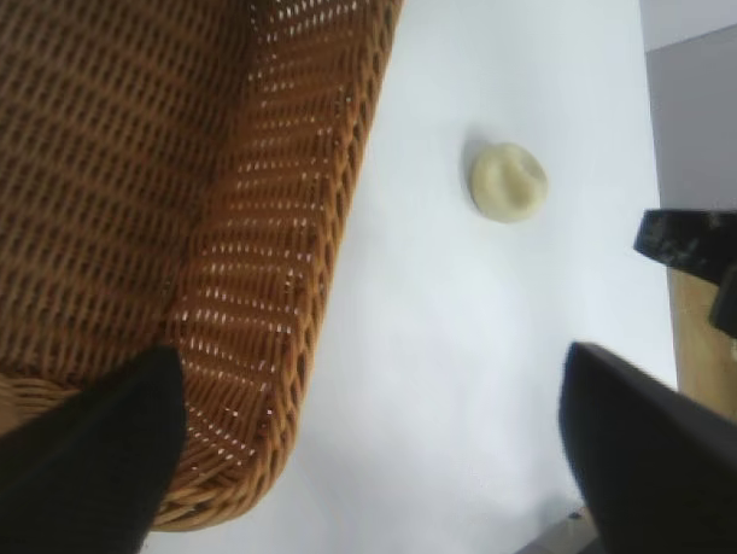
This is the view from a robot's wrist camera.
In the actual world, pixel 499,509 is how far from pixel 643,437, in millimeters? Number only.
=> 428
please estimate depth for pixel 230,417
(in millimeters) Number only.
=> 261
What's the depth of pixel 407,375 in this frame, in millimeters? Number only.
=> 423
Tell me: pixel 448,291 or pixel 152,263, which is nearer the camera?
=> pixel 152,263
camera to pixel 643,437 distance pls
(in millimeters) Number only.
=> 93
